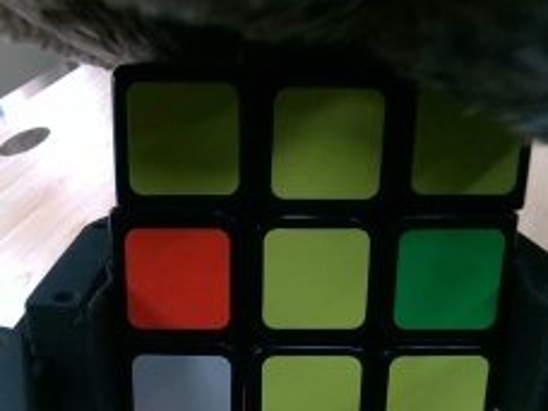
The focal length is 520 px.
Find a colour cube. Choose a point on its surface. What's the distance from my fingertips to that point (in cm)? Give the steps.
Where the fingertips would meet: at (285, 249), depth ≈ 11.2 cm
Colour cube: at (320, 188), depth ≈ 7.8 cm
Ahead = object depth - fingertip depth = 7.8 - 11.2 = -3.4 cm
Right of the fingertips ≈ 0.2 cm
Down from the fingertips ≈ -1.0 cm
Total distance = √(ahead² + right² + down²) = √((-3.4)² + 0.2² + (-1.0)²) = 3.5 cm
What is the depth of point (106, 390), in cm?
8.0
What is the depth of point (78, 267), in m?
0.084
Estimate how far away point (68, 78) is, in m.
0.578
